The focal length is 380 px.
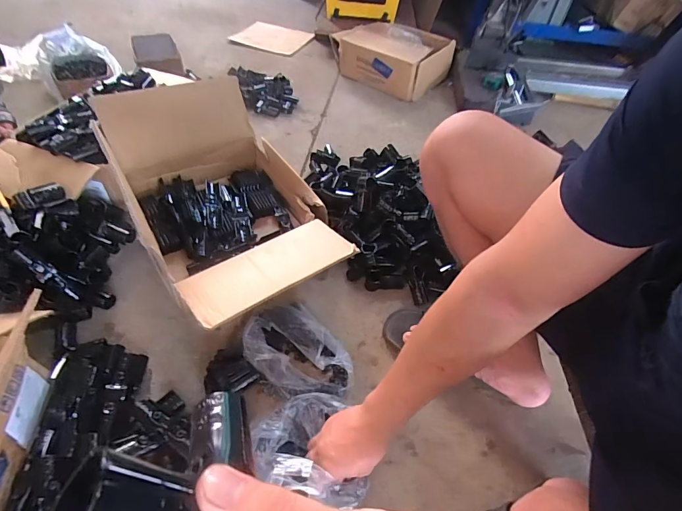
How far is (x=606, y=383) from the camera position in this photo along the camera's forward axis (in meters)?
0.418

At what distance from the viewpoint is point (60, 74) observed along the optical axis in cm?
131.9

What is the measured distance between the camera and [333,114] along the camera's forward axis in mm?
1303

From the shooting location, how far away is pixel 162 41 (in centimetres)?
142.6

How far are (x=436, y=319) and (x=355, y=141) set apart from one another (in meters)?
0.886

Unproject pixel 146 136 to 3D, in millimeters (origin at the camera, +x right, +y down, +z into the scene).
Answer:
(-413, -252, 812)

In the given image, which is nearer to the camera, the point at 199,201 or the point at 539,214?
the point at 539,214

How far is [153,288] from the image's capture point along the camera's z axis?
79.8cm

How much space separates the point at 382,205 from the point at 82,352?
0.636 metres

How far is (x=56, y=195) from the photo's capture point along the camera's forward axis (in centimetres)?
79.5

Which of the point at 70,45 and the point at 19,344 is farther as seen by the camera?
the point at 70,45

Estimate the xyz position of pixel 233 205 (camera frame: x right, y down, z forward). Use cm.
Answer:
(-24.4, -11.3, 86.6)

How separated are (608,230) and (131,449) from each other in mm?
661

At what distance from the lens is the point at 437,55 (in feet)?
4.399

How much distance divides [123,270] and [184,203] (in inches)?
7.57

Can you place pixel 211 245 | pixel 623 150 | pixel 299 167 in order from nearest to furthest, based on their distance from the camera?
1. pixel 623 150
2. pixel 211 245
3. pixel 299 167

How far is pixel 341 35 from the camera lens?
143.0 cm

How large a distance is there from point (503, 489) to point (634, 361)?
32.7cm

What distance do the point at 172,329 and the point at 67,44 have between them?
4.333 ft

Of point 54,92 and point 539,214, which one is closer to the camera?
point 539,214

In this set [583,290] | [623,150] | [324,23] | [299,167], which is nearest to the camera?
[623,150]

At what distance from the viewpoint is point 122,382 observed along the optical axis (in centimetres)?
63.6

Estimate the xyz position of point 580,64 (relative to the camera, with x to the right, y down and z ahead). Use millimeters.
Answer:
(1065, -848, 1703)
